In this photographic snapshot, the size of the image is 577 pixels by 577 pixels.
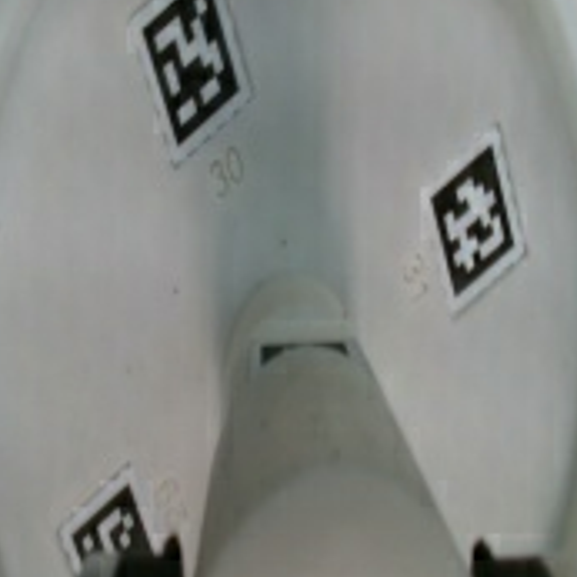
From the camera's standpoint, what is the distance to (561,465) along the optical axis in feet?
0.576

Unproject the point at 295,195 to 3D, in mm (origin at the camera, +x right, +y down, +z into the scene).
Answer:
(2, -16, 160)

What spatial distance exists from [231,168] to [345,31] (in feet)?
0.132

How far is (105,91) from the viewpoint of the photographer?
0.498 ft

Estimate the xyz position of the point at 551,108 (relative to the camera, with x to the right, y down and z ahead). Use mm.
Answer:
(80, -31, 161)

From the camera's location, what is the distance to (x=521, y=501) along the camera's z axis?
6.95 inches

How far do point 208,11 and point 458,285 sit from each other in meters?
0.090

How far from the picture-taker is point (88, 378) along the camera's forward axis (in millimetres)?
160

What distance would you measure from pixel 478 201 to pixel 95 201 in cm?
11.6

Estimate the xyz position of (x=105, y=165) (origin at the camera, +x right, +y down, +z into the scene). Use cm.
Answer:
(-5.3, -2.0, 15.4)

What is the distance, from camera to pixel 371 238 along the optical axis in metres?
0.163

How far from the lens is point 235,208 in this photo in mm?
159

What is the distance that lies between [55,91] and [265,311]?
69mm

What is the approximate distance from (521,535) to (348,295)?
77mm

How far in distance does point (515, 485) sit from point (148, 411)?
0.121m

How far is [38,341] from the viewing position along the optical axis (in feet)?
0.518

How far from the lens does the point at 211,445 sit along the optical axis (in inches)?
6.53

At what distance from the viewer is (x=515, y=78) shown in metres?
0.160
